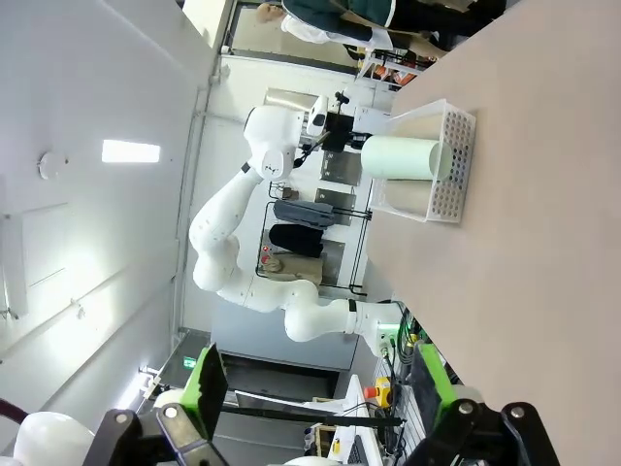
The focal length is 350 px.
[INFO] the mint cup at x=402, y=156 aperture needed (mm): 73
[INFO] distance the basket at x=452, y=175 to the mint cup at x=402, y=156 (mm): 91
